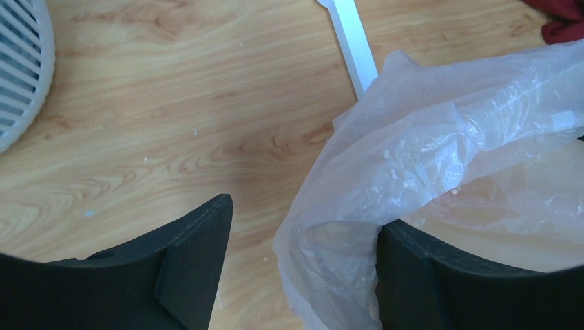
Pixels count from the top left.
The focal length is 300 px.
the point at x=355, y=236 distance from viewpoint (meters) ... 0.124
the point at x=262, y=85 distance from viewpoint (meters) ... 0.374
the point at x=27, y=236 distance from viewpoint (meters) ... 0.313
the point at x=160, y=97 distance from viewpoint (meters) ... 0.349
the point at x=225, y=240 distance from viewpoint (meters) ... 0.139
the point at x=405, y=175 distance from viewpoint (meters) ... 0.129
